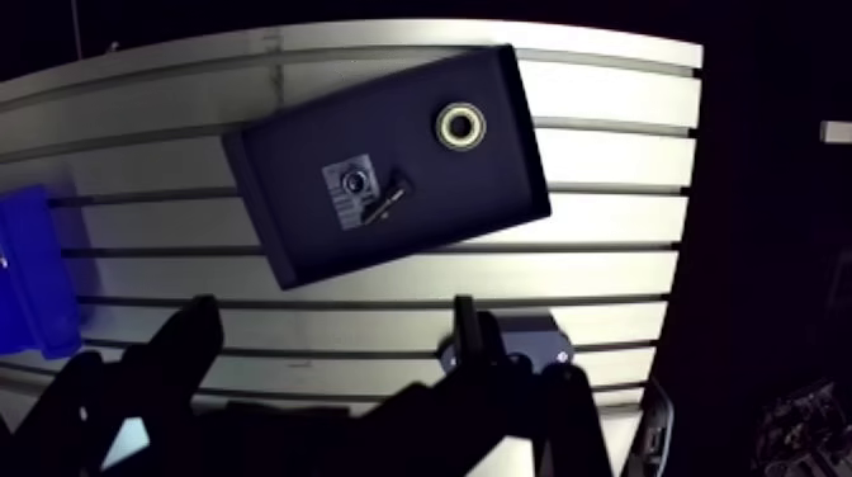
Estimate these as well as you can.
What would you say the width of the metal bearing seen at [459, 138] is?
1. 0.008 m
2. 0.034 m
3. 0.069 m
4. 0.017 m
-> 2
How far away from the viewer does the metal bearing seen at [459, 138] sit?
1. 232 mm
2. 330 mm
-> 2
